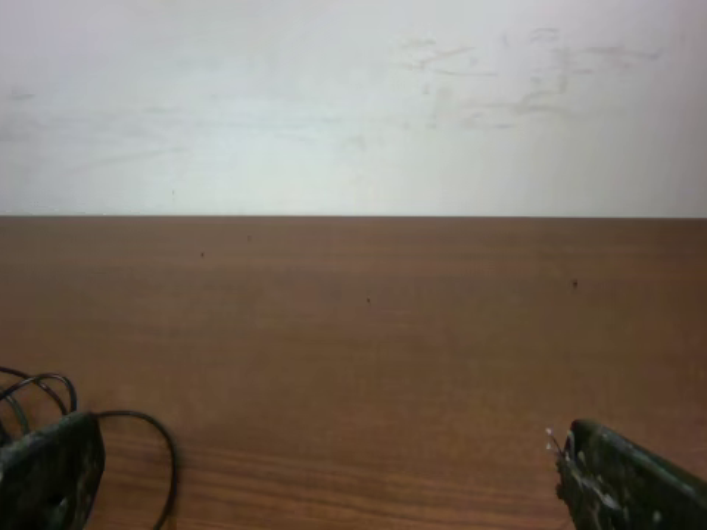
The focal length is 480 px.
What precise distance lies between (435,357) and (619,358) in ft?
0.46

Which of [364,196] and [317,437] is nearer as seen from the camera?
[317,437]

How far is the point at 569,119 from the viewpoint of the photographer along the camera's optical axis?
55.1cm

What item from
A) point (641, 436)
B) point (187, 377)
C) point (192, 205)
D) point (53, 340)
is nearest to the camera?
point (641, 436)

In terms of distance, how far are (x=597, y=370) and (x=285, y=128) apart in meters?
0.44

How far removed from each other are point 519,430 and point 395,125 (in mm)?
387

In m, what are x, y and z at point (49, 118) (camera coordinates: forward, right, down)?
(0.629, -0.412, -0.199)

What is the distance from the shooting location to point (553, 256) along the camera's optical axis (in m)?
0.52

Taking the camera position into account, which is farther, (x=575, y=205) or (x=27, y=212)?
(x=27, y=212)

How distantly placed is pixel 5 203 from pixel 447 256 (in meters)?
0.66

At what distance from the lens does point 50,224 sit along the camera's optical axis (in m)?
0.67

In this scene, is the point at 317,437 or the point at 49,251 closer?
the point at 317,437

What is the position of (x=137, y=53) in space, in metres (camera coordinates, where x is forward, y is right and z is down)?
(0.573, -0.264, -0.259)

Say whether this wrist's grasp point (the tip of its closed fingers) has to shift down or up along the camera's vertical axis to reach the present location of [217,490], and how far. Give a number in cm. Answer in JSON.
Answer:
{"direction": "down", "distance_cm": 10.1}

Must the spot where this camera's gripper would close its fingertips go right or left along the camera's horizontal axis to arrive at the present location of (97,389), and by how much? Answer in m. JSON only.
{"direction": "left", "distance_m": 0.197}

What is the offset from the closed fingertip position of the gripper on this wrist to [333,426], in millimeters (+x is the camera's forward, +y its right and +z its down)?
(229, -10, 75)

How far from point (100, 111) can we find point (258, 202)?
0.24 m

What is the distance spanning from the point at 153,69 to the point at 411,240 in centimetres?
38.0

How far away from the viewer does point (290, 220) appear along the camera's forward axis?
25.19 inches

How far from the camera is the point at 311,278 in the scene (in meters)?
0.50

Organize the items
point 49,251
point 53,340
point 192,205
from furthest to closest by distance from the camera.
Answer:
point 192,205 → point 49,251 → point 53,340

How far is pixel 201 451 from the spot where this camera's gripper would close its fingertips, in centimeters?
25.1

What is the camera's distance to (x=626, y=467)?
77 millimetres

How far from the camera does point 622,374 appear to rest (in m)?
0.36

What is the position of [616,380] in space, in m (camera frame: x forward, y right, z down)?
(0.352, 0.191, 0.084)

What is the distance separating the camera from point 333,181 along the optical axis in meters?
0.62

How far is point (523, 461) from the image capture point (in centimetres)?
29.4
